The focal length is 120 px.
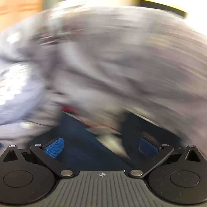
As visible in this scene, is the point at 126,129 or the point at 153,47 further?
the point at 126,129

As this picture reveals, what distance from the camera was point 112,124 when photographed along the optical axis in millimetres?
317

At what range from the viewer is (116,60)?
0.270 metres

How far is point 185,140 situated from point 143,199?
1.014 ft

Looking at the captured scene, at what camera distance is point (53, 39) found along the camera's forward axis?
0.987 ft

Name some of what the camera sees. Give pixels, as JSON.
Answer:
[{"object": "navy garment", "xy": [83, 143]}]

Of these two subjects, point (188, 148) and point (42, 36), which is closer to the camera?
point (188, 148)

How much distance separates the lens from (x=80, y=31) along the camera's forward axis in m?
0.276

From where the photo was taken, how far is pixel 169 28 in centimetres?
20.0

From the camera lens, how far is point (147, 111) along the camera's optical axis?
327mm

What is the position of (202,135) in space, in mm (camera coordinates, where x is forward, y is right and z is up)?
(228, 260, -79)

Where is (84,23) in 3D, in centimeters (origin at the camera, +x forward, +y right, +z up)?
(26.2, -4.9, 21.2)

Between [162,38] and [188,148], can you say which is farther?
[162,38]

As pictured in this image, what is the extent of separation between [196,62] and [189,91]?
0.220 ft

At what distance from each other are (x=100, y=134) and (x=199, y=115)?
0.250 metres

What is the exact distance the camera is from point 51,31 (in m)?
0.292

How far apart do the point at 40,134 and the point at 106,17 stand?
33.9cm

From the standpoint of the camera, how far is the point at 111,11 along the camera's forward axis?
9.41 inches
